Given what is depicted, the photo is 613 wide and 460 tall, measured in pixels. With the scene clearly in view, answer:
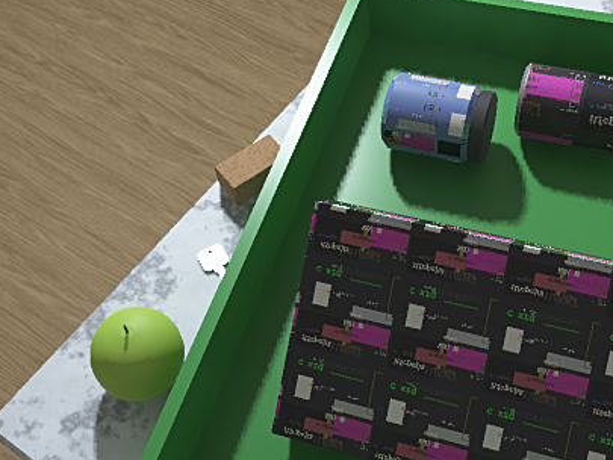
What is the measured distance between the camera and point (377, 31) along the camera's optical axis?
1.18 m

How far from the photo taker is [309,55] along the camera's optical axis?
8.202 feet

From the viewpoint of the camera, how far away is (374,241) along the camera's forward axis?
0.84 metres

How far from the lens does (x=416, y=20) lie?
3.745ft

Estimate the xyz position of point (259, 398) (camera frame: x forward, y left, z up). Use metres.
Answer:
(0.934, 0.041, -0.148)

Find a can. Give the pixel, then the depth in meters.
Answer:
[575, 108], 1.004 meters

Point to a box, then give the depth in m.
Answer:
(472, 359), 0.818 m

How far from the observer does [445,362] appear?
82.4cm

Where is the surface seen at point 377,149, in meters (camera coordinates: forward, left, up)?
(1.084, -0.073, 0.083)

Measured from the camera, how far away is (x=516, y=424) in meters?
0.81

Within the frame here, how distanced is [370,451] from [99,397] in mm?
262

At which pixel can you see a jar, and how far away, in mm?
[438, 118], 1010 mm

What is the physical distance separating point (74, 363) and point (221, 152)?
4.619 ft

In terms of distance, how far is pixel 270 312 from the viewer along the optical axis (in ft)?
3.23

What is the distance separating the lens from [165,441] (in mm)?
843
